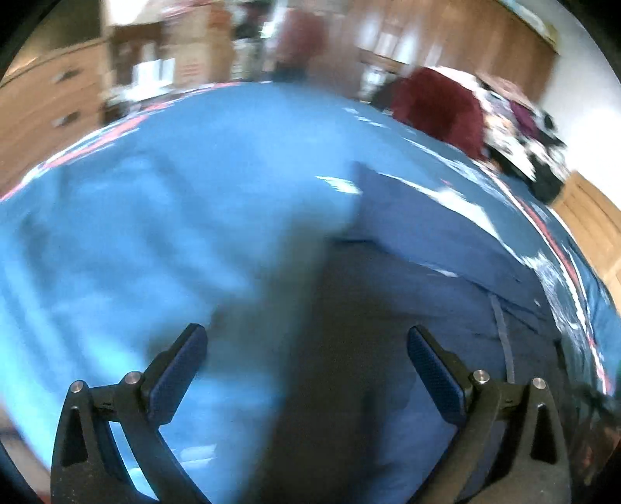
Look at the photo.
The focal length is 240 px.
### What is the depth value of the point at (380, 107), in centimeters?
Close to 131.1 cm.

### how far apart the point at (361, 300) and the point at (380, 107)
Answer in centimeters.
159.3 cm or so.

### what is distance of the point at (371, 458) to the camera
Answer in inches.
Its depth is about 4.0 in.

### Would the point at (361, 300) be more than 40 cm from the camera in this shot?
no

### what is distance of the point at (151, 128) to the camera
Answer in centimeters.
Looks like 28.6 cm.

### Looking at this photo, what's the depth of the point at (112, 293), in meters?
The point at (112, 293) sits about 0.117 m away.

